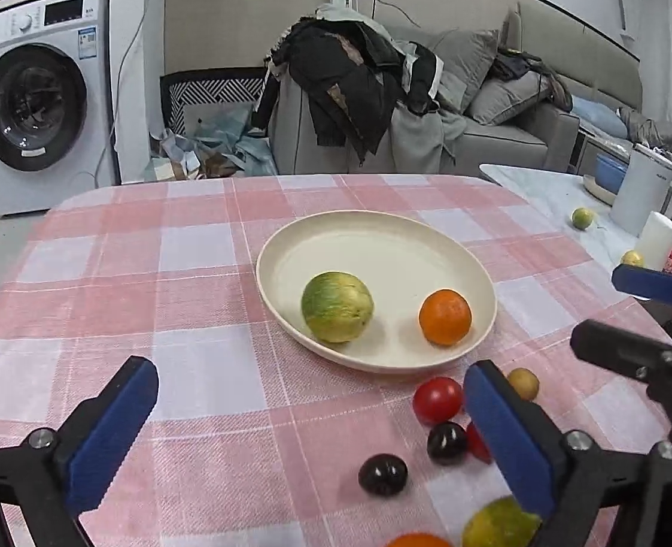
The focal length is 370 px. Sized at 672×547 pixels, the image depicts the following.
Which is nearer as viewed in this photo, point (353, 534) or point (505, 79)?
point (353, 534)

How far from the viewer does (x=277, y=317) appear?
0.760 feet

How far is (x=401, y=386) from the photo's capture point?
0.233 meters

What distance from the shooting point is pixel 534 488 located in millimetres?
65

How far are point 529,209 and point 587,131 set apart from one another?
1467 millimetres

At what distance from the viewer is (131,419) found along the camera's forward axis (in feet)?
0.281

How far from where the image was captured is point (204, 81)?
1.454 meters

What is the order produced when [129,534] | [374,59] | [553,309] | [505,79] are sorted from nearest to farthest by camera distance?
[129,534] < [553,309] < [374,59] < [505,79]

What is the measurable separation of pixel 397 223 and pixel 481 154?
1128 millimetres

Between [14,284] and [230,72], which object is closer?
[14,284]

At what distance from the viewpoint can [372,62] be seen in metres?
0.978

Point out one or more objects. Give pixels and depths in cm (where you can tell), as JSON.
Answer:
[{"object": "cream plate", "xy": [380, 244], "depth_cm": 35.4}, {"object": "orange", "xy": [444, 317], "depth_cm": 24.6}, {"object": "green-yellow fruit", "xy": [497, 537], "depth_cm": 12.1}, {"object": "white kettle", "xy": [644, 190]}]

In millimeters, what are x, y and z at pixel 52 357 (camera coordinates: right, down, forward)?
(-198, 63, 199)

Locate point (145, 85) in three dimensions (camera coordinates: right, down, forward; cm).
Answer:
(-64.0, -63.5, 101.1)

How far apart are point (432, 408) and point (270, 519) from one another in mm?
108

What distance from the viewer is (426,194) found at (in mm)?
483

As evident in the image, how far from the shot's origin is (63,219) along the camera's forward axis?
33.3cm

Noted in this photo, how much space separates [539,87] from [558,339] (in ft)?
5.049
